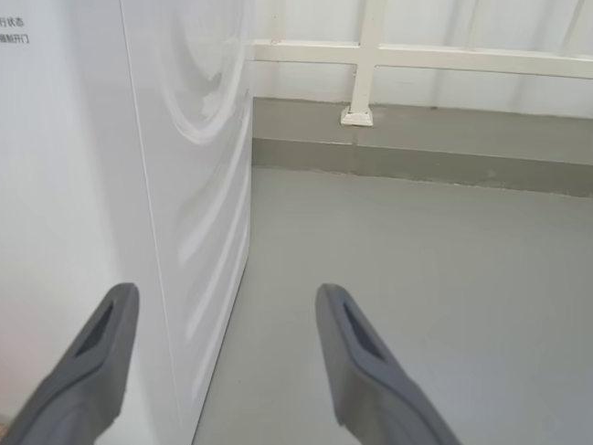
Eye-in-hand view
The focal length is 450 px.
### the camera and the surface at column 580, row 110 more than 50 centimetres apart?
Yes

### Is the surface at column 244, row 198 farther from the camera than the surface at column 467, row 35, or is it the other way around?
The surface at column 467, row 35, I'd say.

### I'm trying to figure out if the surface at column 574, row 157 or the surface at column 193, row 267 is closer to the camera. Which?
The surface at column 193, row 267, by the look of it.

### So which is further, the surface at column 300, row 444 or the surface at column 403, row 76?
The surface at column 403, row 76 is deeper.

